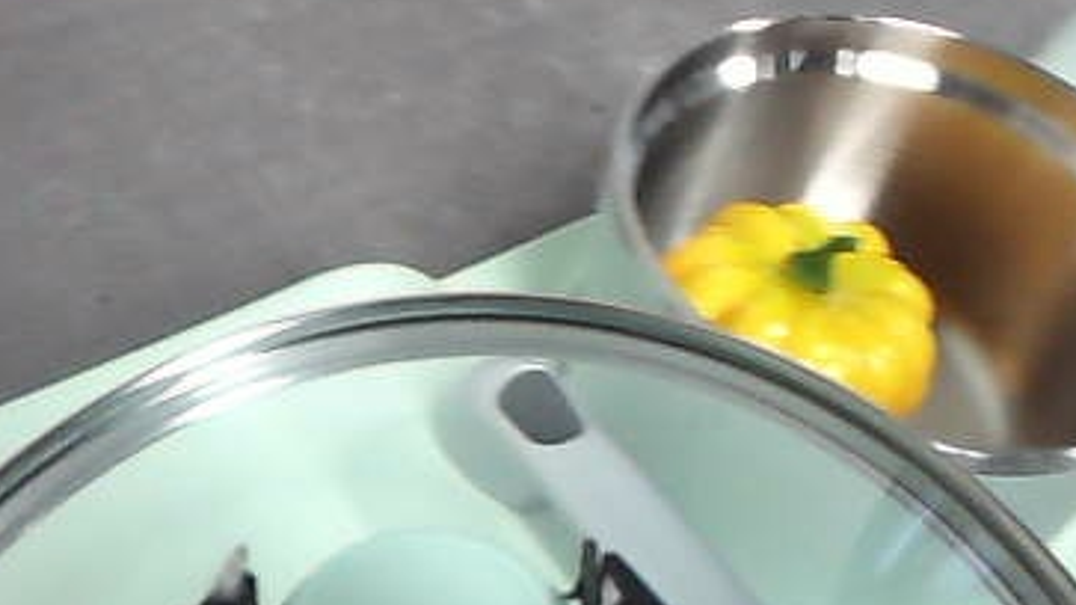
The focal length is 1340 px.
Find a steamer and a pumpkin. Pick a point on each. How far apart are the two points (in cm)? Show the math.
Steamer: pixel (1056, 212), depth ≈ 39.8 cm
Pumpkin: pixel (810, 298), depth ≈ 37.3 cm
Difference in the image plane ≈ 8.3 cm
Depth difference = 39.8 - 37.3 = 2.5 cm
Straight-line distance = √(difference in the image plane² + depth difference²) = √(8.3² + 2.5²) = 8.7 cm
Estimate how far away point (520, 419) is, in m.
0.322
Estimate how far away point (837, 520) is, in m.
0.333
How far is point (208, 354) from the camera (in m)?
0.188
